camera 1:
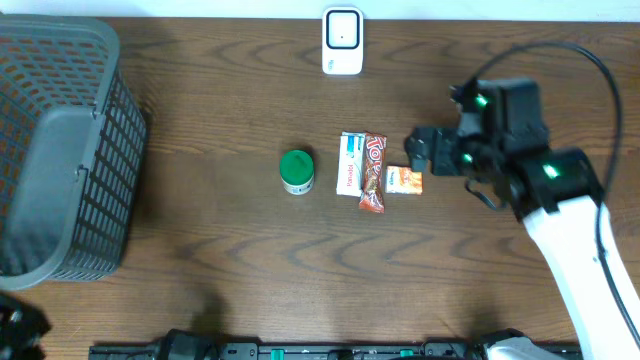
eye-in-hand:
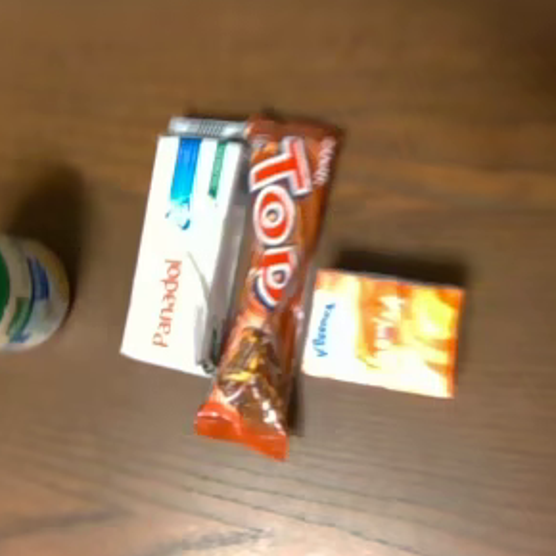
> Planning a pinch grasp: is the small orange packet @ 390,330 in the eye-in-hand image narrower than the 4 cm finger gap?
No
